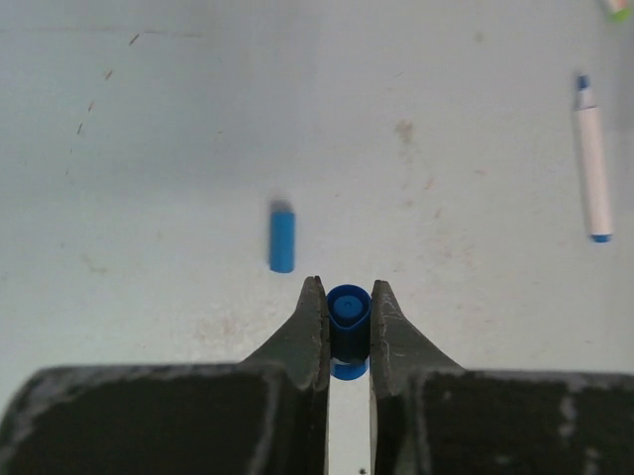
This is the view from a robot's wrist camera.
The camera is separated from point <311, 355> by 8.2 cm.
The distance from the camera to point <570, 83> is 25.5 cm.
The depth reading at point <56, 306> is 20.7 cm.
